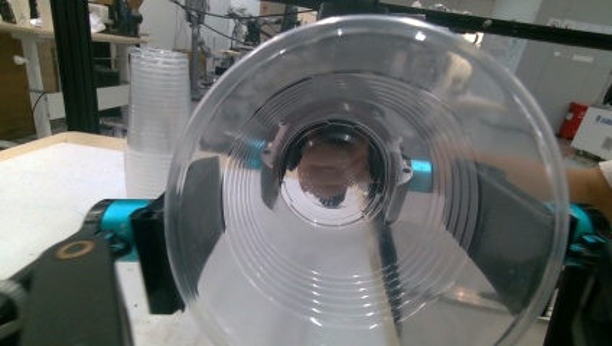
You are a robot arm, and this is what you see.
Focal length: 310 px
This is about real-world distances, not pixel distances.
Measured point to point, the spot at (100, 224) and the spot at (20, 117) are 2.54 meters apart.
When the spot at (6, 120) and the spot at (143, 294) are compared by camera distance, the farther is the spot at (6, 120).
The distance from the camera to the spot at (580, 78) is 3.17 meters.
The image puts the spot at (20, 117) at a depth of 1.93 meters.
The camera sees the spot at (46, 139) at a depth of 0.57 meters.
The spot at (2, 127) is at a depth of 1.86 meters.
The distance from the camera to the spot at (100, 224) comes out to 0.09 meters.
